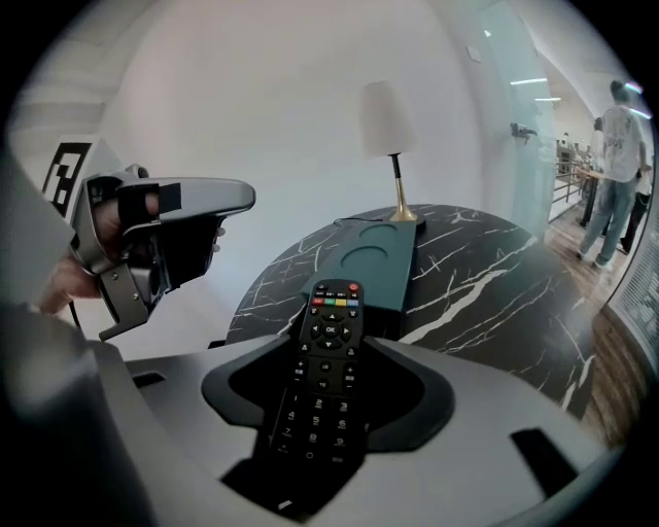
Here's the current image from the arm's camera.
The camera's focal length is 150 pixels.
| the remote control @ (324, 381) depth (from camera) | 8 cm |
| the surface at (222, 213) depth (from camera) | 10 cm |
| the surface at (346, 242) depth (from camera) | 32 cm |
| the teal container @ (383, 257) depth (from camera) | 24 cm |
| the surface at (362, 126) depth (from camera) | 29 cm |
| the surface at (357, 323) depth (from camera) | 10 cm |
